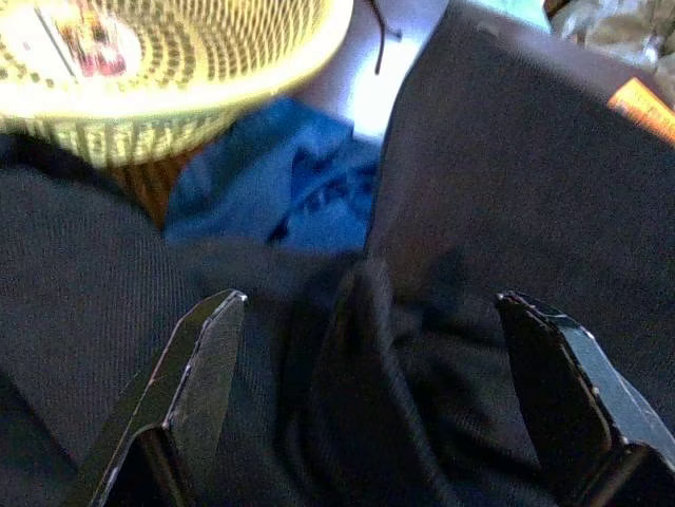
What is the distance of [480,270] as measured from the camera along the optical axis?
12.9 centimetres

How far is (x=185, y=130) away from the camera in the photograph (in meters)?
0.198

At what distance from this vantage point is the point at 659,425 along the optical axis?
0.064 meters

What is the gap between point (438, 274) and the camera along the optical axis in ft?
0.436

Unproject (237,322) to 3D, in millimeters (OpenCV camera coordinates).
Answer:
(-24, 16, 101)

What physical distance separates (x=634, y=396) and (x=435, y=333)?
6.4 centimetres

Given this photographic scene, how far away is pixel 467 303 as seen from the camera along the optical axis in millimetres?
127

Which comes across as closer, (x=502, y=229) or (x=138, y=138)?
(x=502, y=229)

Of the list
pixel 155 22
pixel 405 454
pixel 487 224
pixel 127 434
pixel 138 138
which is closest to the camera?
pixel 127 434

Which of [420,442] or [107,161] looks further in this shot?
[107,161]

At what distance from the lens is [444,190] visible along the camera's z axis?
5.49 inches

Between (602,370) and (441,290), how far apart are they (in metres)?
0.061

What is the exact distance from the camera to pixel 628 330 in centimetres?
12.0

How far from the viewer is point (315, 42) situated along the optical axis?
0.636ft

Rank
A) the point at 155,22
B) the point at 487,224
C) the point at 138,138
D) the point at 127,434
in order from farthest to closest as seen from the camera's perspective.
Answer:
1. the point at 155,22
2. the point at 138,138
3. the point at 487,224
4. the point at 127,434

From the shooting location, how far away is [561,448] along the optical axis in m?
0.077

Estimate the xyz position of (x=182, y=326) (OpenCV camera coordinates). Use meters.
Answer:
(-0.030, 0.014, 0.083)

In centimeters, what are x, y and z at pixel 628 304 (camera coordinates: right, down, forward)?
(8.2, 1.4, 12.0)

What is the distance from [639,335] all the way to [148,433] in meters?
0.126

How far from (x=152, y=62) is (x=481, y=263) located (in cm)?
24.9

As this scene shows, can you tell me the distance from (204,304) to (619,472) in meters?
0.081

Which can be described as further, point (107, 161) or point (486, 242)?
point (107, 161)
